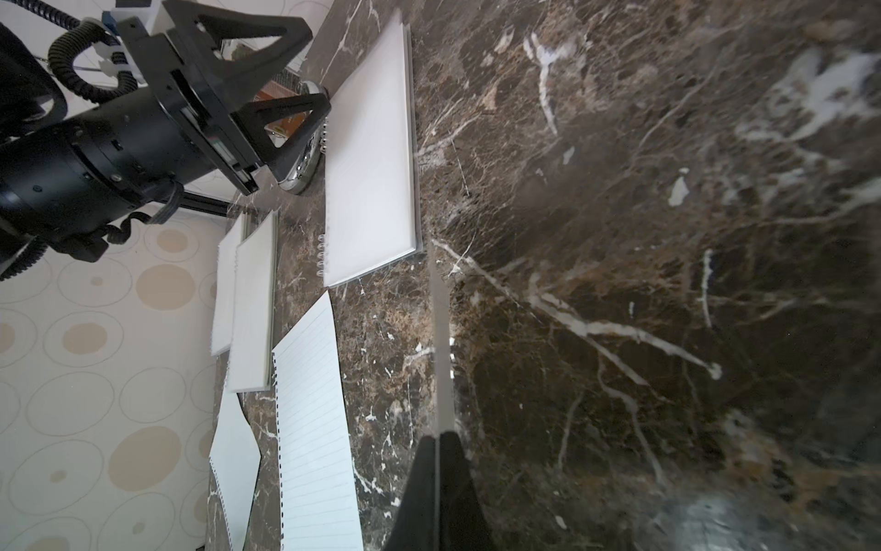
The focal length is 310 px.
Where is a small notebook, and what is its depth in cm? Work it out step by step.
Location: (255, 253)
Opposite edges: (248, 391), (255, 230)
Apparent size = √((255 - 248)² + (391 - 230)²) = 161 px
Actual size ≈ 25.6 cm
Distance = focal length · actual size / apparent size = 310 · 25.6 / 161 = 49.3 cm
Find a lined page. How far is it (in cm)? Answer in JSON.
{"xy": [316, 479], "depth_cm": 31.2}
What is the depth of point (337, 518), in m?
0.278
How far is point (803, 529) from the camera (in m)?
0.096
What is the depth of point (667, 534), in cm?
11.8
